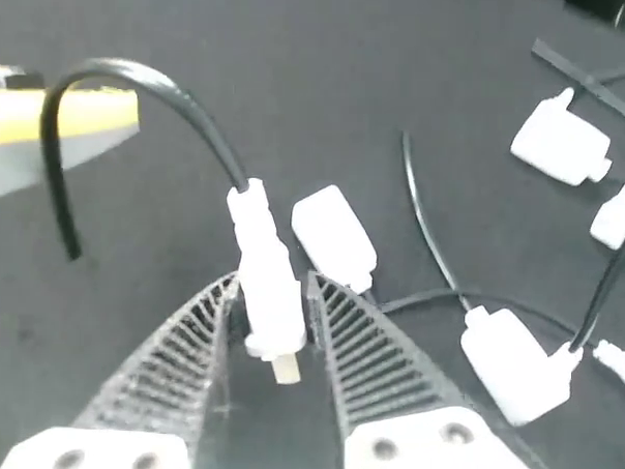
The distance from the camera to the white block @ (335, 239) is 24.6 cm.
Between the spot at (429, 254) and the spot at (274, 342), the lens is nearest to the spot at (274, 342).
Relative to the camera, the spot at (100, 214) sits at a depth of 26.2 cm.
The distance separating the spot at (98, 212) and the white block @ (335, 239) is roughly 13.2 cm.
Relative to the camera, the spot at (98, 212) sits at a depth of 26.2 cm.
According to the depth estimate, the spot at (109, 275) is 25.0 cm from the camera.
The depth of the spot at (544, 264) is 26.4 cm.
